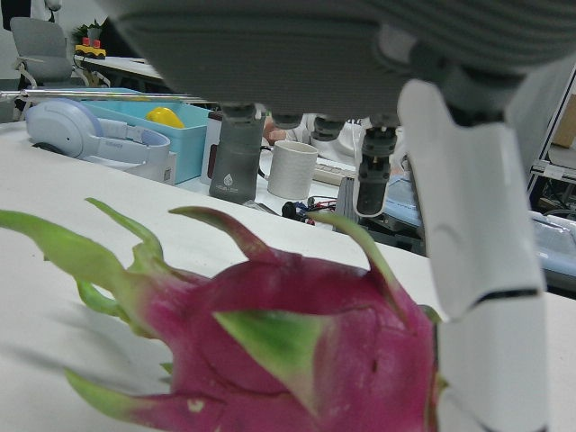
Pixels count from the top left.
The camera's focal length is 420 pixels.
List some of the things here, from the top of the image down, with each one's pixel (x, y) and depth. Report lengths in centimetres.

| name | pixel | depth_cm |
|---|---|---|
| yellow plastic object | [164, 115] | 83.5 |
| white headphones | [67, 126] | 53.1 |
| cardboard box | [213, 126] | 73.3 |
| blue plastic bin | [187, 143] | 72.1 |
| dark gray bottle | [238, 153] | 67.2 |
| white textured mug | [293, 163] | 76.0 |
| white keyboard | [323, 173] | 92.8 |
| cardboard box | [165, 173] | 68.1 |
| pink dragon fruit | [276, 340] | 12.3 |

